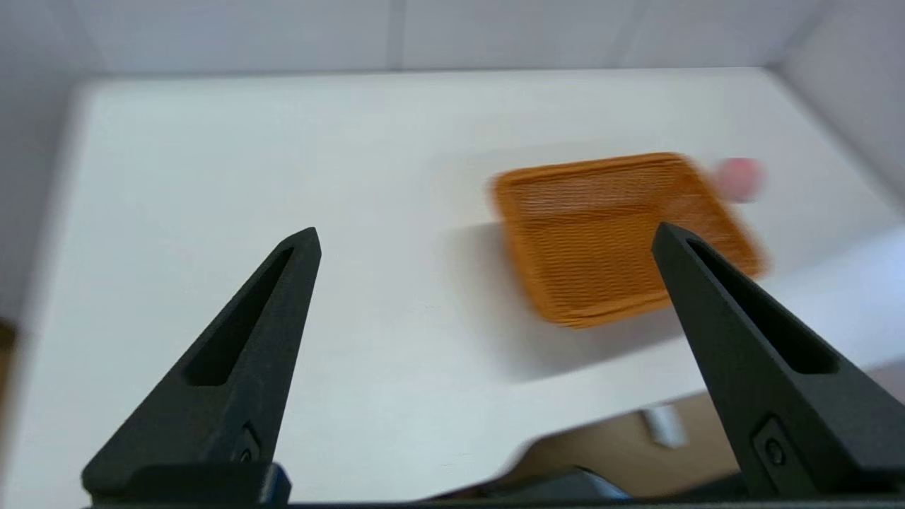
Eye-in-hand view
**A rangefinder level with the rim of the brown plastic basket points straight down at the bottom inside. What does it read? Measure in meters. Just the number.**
0.080

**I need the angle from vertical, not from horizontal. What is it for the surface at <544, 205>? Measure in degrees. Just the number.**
15

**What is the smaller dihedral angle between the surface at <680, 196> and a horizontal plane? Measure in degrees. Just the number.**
82

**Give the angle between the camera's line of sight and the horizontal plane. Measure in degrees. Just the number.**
56

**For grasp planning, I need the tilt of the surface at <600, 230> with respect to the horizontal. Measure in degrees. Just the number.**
2

